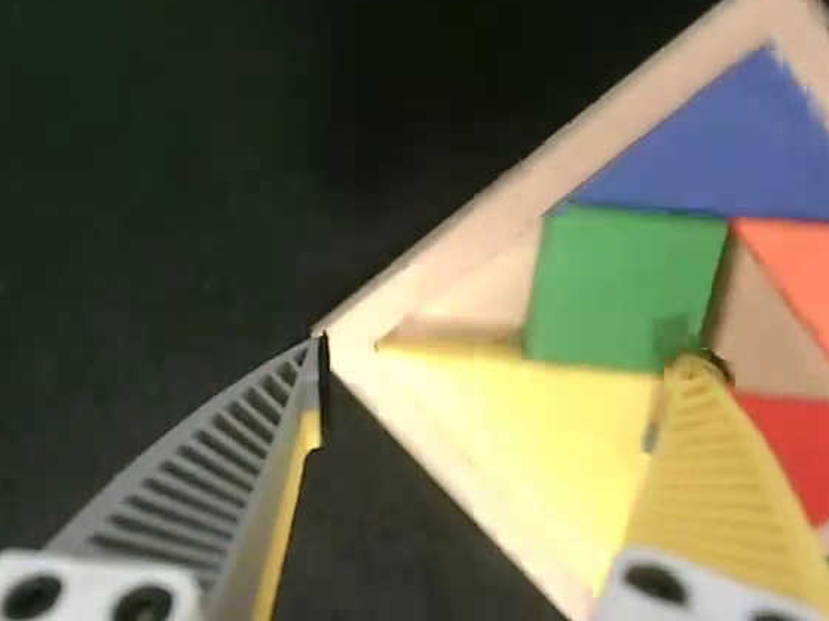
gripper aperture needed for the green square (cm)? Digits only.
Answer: 3.6
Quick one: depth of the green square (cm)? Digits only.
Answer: 13.8
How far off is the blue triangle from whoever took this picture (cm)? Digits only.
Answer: 12.9
